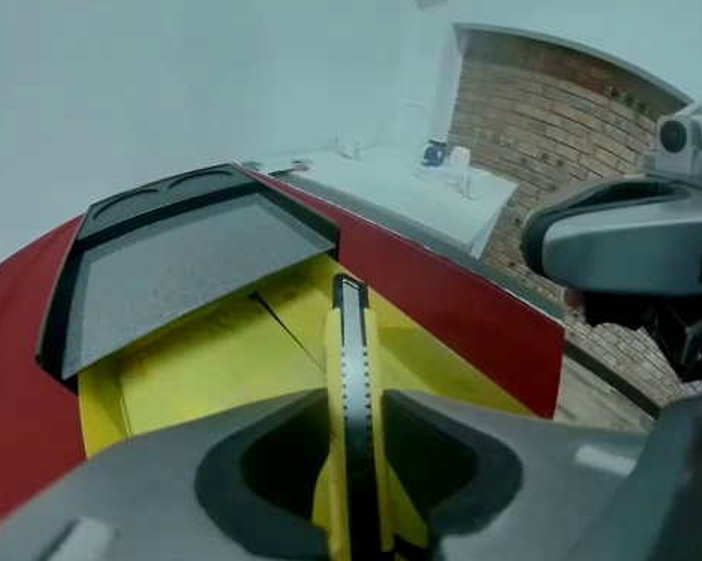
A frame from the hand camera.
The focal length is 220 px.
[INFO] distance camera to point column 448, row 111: 0.967 m.
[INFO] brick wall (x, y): column 532, row 118
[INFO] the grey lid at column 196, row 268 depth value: 0.154 m.
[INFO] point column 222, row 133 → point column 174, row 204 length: 0.478 m.
